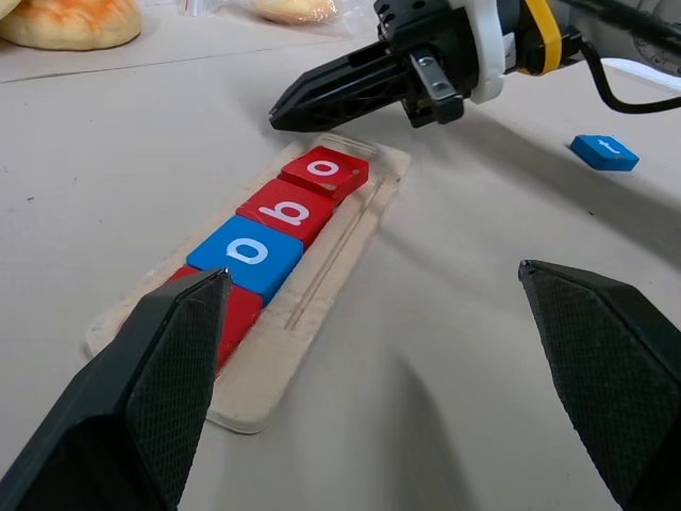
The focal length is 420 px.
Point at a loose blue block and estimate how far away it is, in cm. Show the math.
Pixel: (603, 151)
Edge pixels: (580, 135), (627, 171)
Size in pixels = sqrt((627 - 580)**2 + (171 - 135)**2) = 59 px
Actual size ~ 4.1 cm
Depth = focal length * actual size / size in pixels = 420 * 4.1 / 59 = 29.2 cm
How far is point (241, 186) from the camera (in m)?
0.214
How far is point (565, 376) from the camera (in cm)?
8.4
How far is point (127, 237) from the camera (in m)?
0.173
